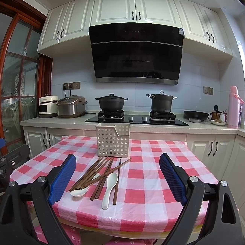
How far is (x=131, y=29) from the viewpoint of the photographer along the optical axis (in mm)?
822

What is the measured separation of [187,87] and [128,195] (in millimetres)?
1372

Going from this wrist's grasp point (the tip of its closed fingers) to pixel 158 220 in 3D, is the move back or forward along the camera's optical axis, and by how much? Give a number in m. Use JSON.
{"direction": "forward", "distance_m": 0.064}

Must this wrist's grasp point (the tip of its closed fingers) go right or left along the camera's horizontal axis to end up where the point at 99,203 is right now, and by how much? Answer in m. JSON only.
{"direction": "left", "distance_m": 0.054}

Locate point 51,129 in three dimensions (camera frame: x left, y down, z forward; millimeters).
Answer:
(586, 55, 844)

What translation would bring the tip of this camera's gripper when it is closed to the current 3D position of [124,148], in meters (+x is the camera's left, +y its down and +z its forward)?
(-0.012, 0.077, 0.381)

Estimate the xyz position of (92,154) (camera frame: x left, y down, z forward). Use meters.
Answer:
(0.151, 0.157, 0.550)

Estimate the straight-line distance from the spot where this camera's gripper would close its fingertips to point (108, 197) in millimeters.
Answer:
208

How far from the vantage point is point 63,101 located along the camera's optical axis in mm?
1007

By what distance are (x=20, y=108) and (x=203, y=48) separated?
2237 mm

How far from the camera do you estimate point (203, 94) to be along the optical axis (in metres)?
1.206

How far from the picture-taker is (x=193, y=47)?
3.049 feet

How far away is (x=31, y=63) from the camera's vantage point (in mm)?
1053

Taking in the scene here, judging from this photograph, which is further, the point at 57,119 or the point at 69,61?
the point at 69,61

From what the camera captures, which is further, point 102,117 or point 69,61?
point 69,61

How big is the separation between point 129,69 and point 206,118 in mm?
1018

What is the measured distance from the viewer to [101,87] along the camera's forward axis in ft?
4.353

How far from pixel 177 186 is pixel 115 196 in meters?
0.265

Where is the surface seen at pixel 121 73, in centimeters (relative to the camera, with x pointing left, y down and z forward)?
(0.6, -51.4, 114.6)

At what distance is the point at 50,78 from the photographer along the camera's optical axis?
1.332 meters

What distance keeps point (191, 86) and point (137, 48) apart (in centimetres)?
79.0

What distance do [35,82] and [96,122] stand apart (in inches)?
47.97

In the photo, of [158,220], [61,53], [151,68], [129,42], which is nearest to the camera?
[158,220]

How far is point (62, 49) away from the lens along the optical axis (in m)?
1.083

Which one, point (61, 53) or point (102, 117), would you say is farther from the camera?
point (61, 53)

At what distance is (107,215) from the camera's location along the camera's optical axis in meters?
0.215

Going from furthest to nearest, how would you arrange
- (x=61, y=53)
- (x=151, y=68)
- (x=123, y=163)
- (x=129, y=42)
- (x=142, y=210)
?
(x=61, y=53) → (x=151, y=68) → (x=129, y=42) → (x=123, y=163) → (x=142, y=210)
